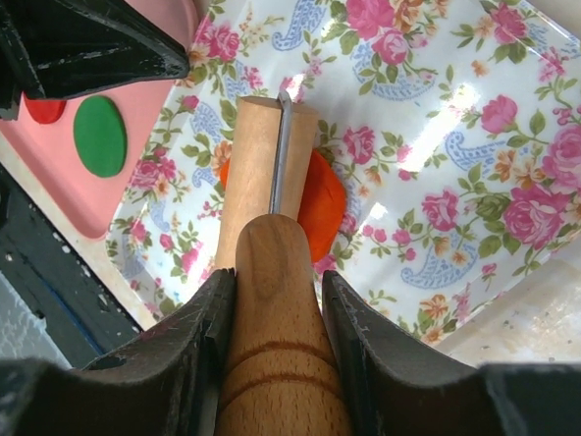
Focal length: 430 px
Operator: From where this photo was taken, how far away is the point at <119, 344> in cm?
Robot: 38.9 cm
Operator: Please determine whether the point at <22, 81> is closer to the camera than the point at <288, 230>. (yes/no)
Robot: no
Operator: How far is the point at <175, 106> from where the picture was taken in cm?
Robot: 27.5 cm
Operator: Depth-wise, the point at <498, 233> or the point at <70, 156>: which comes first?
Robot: the point at <498, 233>
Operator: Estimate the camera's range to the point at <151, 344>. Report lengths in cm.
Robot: 8.3 cm
